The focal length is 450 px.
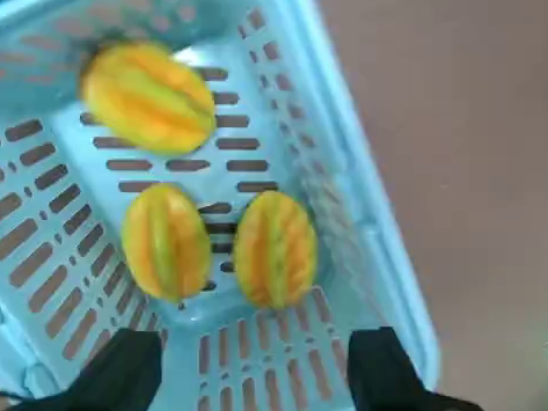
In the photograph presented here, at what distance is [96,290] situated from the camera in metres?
0.34

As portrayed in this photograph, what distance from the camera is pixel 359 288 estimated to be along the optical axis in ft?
1.09

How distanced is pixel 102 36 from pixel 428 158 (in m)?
0.30

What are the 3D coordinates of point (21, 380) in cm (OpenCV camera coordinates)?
(-14.2, 9.9, 25.7)

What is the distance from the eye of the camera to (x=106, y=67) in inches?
11.88

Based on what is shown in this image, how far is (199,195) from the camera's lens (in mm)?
407

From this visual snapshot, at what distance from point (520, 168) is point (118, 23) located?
38.4cm

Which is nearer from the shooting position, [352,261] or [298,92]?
[298,92]

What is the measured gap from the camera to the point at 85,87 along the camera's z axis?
0.31 meters

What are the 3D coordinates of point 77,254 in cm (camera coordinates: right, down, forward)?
(-14.6, 3.6, 33.7)

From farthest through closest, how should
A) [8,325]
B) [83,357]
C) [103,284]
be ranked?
[103,284], [83,357], [8,325]

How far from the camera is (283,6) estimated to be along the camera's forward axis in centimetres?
20.1

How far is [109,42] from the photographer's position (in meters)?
0.29

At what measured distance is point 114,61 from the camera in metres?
0.30

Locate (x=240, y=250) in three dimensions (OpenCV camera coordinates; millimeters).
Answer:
(-27, 37, 368)

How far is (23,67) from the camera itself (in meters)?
0.27

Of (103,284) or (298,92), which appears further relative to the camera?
(103,284)

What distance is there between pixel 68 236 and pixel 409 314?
246 mm

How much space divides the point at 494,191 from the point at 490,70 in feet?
0.39

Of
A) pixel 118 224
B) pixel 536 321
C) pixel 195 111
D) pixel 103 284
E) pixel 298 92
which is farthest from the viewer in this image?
pixel 536 321

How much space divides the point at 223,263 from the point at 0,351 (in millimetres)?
207

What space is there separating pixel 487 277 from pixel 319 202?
24.6 cm

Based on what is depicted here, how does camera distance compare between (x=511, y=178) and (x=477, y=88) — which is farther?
(x=511, y=178)
